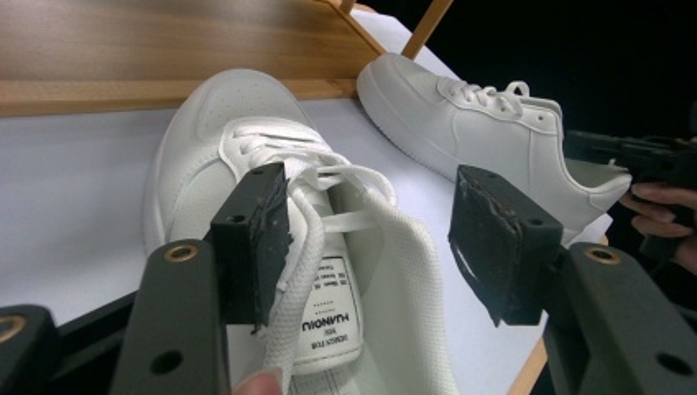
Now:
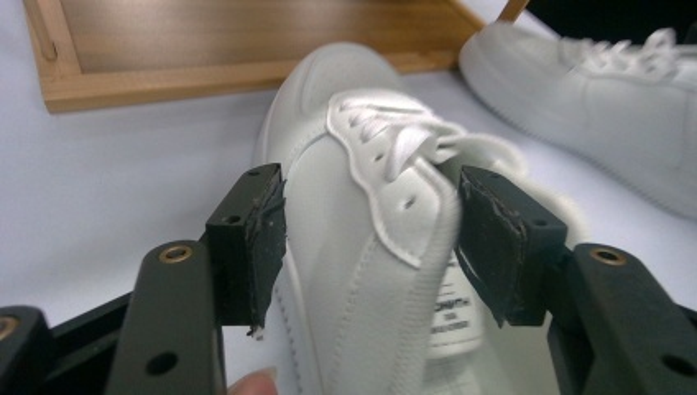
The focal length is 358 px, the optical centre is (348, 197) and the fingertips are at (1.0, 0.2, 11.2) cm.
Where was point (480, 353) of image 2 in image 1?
[360, 363]
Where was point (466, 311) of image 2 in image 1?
[345, 326]
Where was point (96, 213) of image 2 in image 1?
out of view
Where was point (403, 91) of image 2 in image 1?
[298, 120]
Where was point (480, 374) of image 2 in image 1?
[362, 383]
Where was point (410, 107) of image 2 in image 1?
[300, 137]
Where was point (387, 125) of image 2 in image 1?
[274, 154]
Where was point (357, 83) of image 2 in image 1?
[254, 110]
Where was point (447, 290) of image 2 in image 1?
[329, 307]
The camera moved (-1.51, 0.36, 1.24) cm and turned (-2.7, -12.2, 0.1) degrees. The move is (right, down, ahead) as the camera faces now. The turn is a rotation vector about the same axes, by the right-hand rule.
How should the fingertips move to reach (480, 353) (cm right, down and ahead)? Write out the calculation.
Same point in image 1: (360, 363)
Lens distortion: small
With the camera's turn undone = (360, 363) rotated by (2.7, 12.2, -0.1) degrees = (437, 347)
Shift in x = 437 - 480 = -43 px
Pixels from centre = 437 - 348 = 89 px
Depth = (focal length * move right - pixels from centre * move ahead) / shift = (358 * (-1.51) - 89 * 1.24) / (-43) = (-540.58 - 110.36) / (-43) = -650.94 / (-43) = 15.1 cm
Right of the camera = (x - centre x) * depth / focal length = (480 - 348) * 15.1 / 358 = 5.6 cm
Down from the camera = (y - centre y) * depth / focal length = (353 - 197) * 15.1 / 358 = 6.6 cm
From the fingertips = (right, down, depth) - fingertips = (5.6, 6.6, 15.1) - (1.0, 0.2, 11.2) = (4.6, 6.4, 3.9) cm
Would closing now pinch that exact spot? no
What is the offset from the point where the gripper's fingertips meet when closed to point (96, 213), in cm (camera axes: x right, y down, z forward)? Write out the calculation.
Same point in image 1: out of view, so can't triangulate
Depth by eye: about 17.2 cm
Right of the camera: about -12.3 cm
Down from the camera: about 0.7 cm
From the fingertips = (right, down, depth) - fingertips = (-12.3, 0.7, 17.2) - (1.0, 0.2, 11.2) = (-13.3, 0.5, 6.0) cm
Would closing now pinch that exact spot? no
